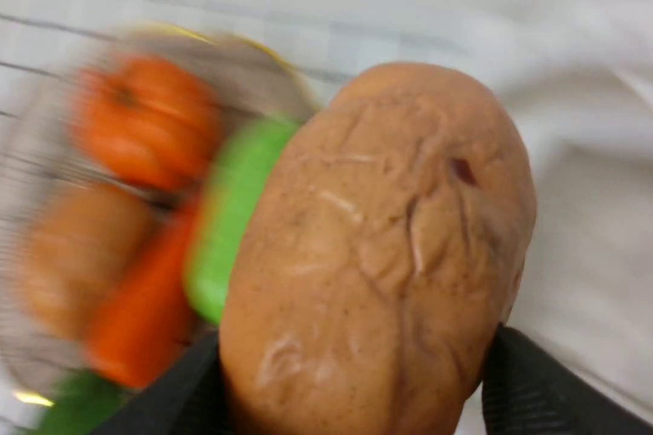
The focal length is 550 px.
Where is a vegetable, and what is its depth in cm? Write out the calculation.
Position in the image: (147, 130)
Edge pixels: (78, 108), (221, 133)
Apparent size = √((221 − 78)² + (133 − 108)²) = 145 px
True size ≈ 8.5 cm
Distance = focal length × true size ÷ apparent size = 550 × 8.5 ÷ 145 = 32.2 cm
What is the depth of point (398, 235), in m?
0.085
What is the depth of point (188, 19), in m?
0.417
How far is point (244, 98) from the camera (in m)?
0.382
